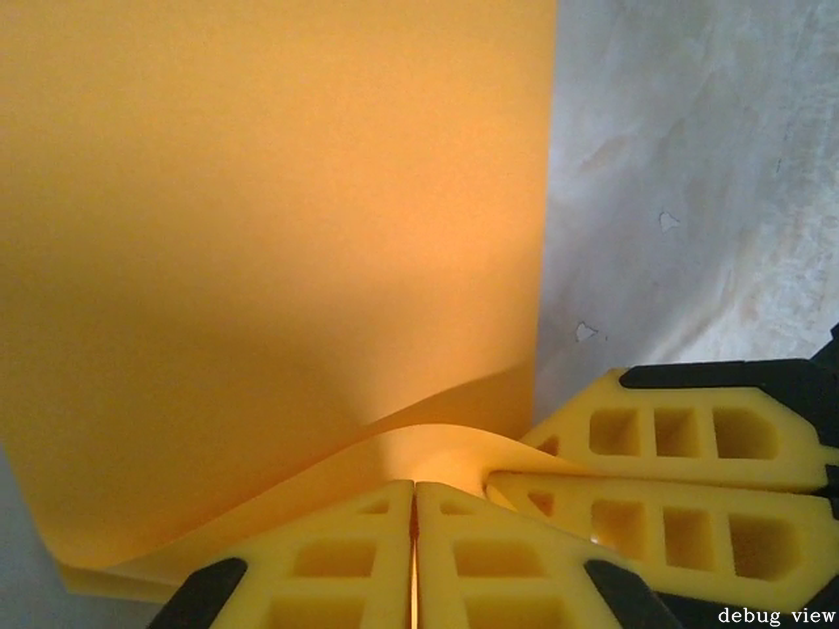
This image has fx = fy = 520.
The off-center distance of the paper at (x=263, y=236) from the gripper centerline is 2.2cm left.
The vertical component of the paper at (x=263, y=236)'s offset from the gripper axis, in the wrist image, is 5.0cm up.
